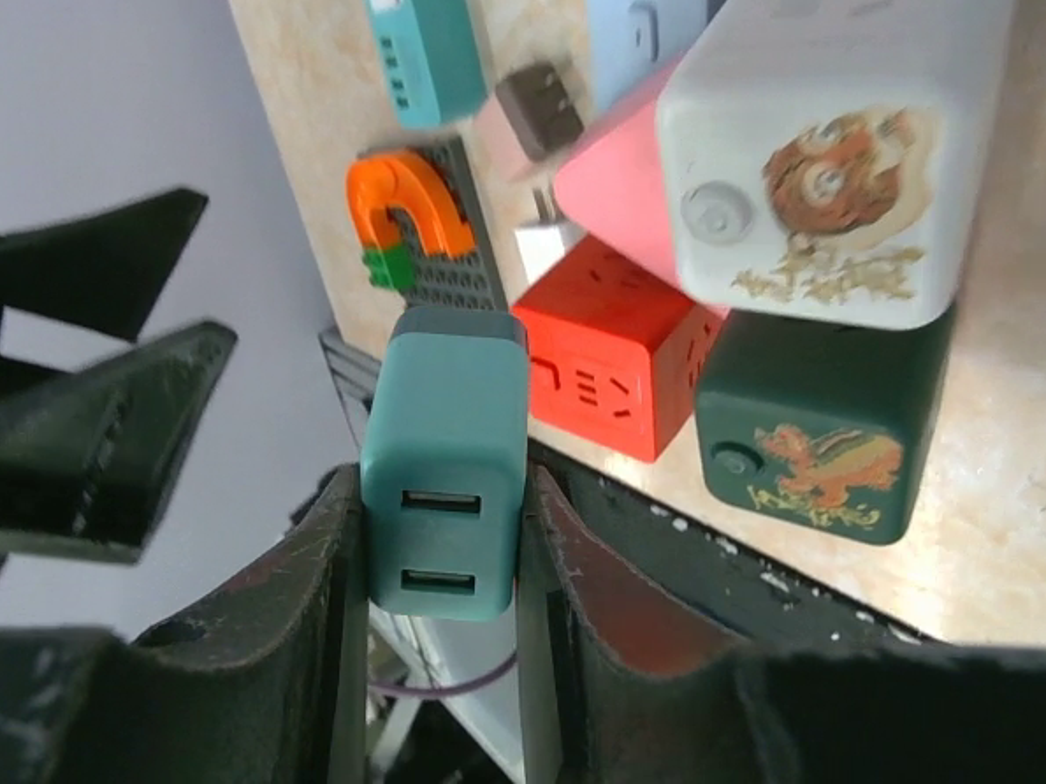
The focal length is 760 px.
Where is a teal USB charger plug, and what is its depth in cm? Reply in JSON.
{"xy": [442, 459], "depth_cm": 11.5}
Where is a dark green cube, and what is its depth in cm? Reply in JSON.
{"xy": [814, 396], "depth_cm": 18.8}
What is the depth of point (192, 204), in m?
0.30
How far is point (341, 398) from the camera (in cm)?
85.6
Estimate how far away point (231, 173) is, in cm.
72.5
